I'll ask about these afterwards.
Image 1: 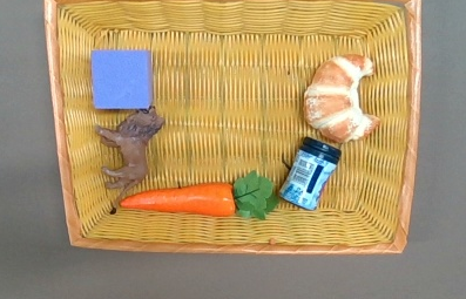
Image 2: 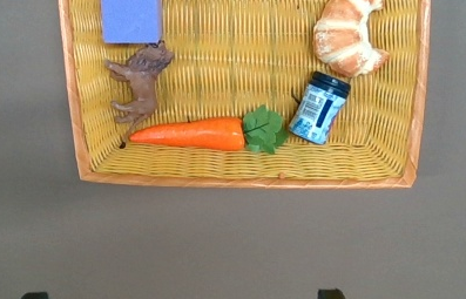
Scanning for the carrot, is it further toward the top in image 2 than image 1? yes
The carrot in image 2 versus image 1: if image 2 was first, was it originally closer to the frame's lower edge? no
